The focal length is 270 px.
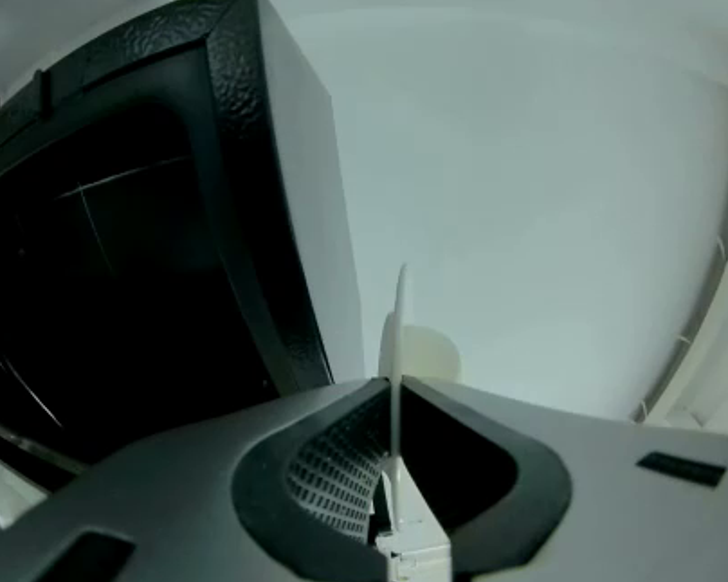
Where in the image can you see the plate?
(397, 318)

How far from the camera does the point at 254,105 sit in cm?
7.7

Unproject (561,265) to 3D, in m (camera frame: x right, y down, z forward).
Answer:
(0.588, -0.057, 0.692)

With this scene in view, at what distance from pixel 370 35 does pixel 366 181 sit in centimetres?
30.6

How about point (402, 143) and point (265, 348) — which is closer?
point (265, 348)

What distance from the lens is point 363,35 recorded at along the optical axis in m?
0.385

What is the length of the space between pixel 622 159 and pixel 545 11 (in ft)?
1.578

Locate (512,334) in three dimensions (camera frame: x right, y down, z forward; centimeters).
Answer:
(47.4, 15.3, 81.1)

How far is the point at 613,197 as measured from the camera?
588 millimetres

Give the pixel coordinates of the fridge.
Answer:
(114, 249)

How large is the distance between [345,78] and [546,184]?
0.557 metres

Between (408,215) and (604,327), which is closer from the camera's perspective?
(408,215)

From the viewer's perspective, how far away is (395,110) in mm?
478

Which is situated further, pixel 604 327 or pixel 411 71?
pixel 604 327

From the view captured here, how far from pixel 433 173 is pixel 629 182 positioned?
663 millimetres

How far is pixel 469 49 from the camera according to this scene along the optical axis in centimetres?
40.4

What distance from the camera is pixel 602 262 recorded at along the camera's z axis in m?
0.697

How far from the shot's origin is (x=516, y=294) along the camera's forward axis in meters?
0.733

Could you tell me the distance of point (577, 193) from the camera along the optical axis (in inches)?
22.93
